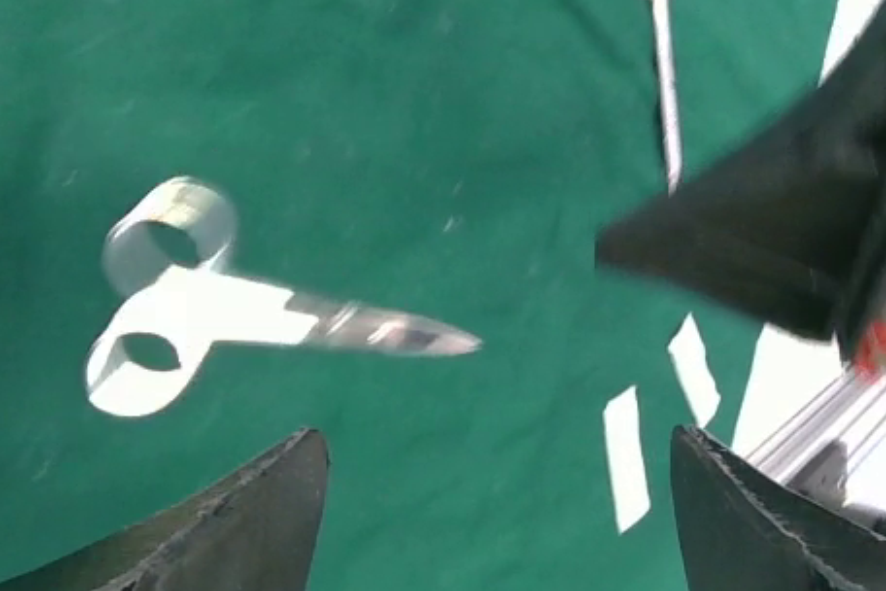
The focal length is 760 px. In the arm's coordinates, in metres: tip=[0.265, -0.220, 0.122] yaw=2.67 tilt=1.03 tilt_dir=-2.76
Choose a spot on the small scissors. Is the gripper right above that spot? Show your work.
Small scissors: at (203, 306)
Spot straight below the gripper: (228, 360)
Gap right in the image ≈ -0.006 m
Gap up in the image ≈ 0.017 m
Image right, in the arm's axes = (cos(yaw), sin(yaw)) = (cos(2.67), sin(2.67)) = (-0.891, 0.454)
Image up, in the arm's axes = (-sin(yaw), cos(yaw)) = (-0.454, -0.891)
Move = gap right × image right + gap up × image up = -0.006 × (-0.891, 0.454) + 0.017 × (-0.454, -0.891) = (-0.002, -0.018) m
Target = tip + move = (0.265, -0.220) + (-0.002, -0.018) = (0.263, -0.238) m
Distance to move = √((-0.002)² + (-0.018)²) = 0.018 m
Lined up (within 0.02 m)? 0.018 < 0.02, so yes
